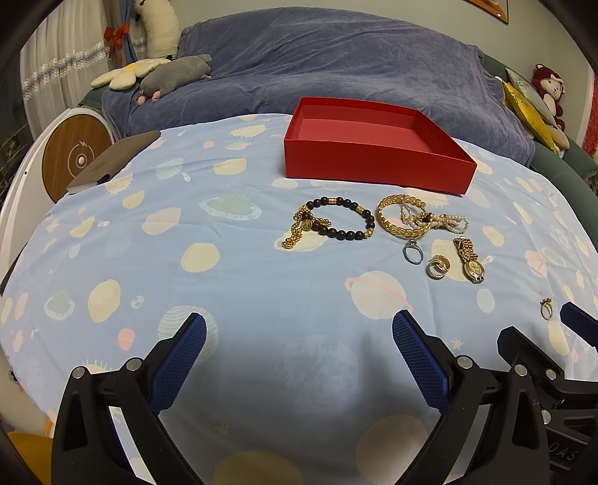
Depth of the table at <231, 284> from the viewer? Reply in plain English. Answer: Looking through the camera, the table at <231, 284> is about 169 mm away.
What distance is there between the point at <290, 215> and the table at <231, 284>? Reply in plain English. Answer: The actual distance between the point at <290, 215> and the table at <231, 284> is close to 88 mm.
Tell me the distance from the viewpoint to the point at <416, 84>. Reply in plain English. Answer: The point at <416, 84> appears at a camera distance of 826 mm.
The point at <151, 190> is how far from the camera? Reply in plain English. Answer: The z-distance from the camera to the point at <151, 190> is 255 mm.
